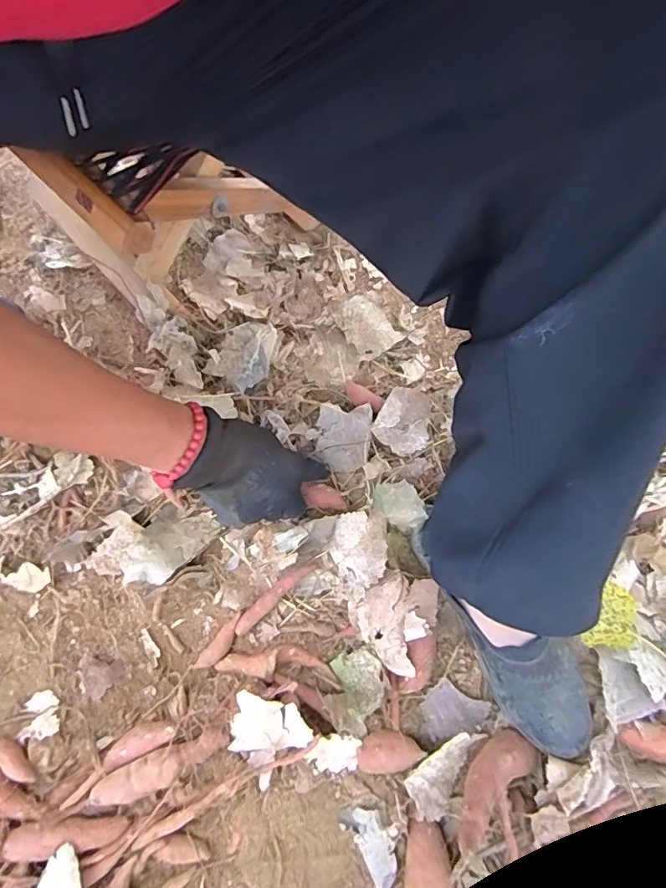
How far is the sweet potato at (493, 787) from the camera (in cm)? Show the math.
Opposite edges: (501, 729), (475, 852)
Actual span ≈ 10.3 cm
Span in pixels = √((501 - 475)² + (852 - 729)²) = 126 px
Focal length ≈ 490 px
Depth = focal length · actual span / span in pixels = 490 · 10.3 / 126 = 40.1 cm
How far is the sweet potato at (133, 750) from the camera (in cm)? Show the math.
Opposite edges: (101, 764), (174, 728)
Actual span ≈ 7.2 cm
Span in pixels = √((174 - 101)² + (764 - 728)²) = 81 px
Depth = focal length · actual span / span in pixels = 490 · 7.2 / 81 = 43.6 cm
